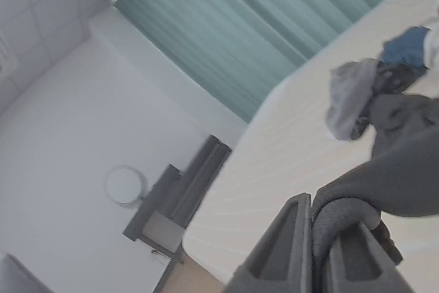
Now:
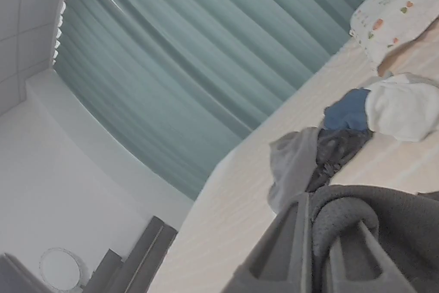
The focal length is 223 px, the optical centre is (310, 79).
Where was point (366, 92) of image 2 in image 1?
[426, 30]
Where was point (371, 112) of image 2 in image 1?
[428, 50]
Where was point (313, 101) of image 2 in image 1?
[371, 35]
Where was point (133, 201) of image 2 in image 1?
[193, 122]
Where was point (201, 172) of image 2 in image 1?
[256, 97]
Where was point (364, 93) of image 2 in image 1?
[423, 31]
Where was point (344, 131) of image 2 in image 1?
[401, 65]
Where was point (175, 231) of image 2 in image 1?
[229, 149]
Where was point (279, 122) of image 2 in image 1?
[335, 52]
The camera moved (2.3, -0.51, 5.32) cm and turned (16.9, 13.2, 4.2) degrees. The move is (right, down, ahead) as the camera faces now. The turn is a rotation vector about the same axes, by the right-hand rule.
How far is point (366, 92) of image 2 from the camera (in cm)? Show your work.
Match in image 1: (426, 30)
Lens distortion: too large to triangulate
Depth by eye ≈ 45.4 cm
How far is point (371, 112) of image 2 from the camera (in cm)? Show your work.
Match in image 1: (428, 50)
Lens distortion: too large to triangulate
Depth by eye ≈ 39.9 cm
